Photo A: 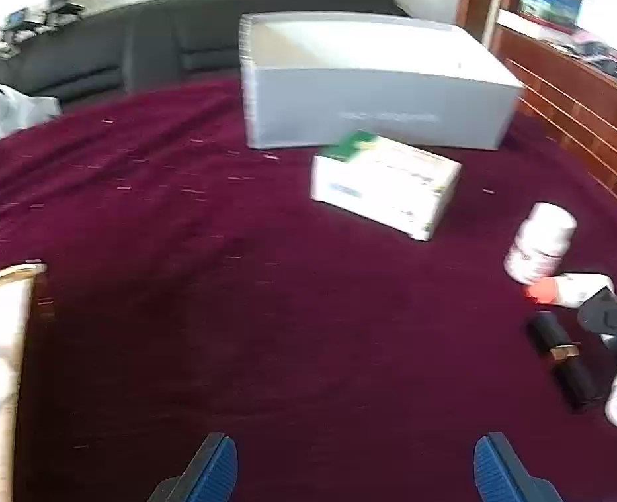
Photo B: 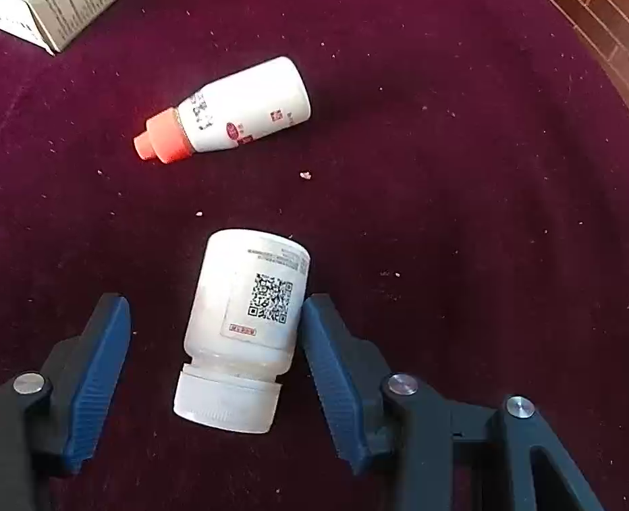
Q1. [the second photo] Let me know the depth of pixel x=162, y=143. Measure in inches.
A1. 5.5 in

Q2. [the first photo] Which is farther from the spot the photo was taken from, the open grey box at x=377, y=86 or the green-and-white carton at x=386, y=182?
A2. The open grey box

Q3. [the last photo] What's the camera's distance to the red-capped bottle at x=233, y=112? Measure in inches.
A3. 5.3 in

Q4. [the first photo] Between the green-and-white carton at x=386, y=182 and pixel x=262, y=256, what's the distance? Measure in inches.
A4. 4.2 in

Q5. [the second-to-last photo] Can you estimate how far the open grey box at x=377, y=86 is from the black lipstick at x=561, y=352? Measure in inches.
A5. 11.2 in

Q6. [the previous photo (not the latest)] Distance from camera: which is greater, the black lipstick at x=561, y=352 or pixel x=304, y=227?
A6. Pixel x=304, y=227

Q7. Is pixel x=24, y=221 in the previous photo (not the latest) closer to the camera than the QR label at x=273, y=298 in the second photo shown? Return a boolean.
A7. False

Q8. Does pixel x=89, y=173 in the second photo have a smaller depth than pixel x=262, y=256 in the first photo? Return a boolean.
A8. True

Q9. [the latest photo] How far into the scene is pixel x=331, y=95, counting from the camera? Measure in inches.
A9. 6.3 in

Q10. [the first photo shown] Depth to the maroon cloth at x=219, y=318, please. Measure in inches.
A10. 9.6 in

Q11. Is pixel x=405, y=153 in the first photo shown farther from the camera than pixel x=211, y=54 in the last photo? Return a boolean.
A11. True

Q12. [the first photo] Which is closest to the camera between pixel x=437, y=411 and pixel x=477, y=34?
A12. Pixel x=437, y=411

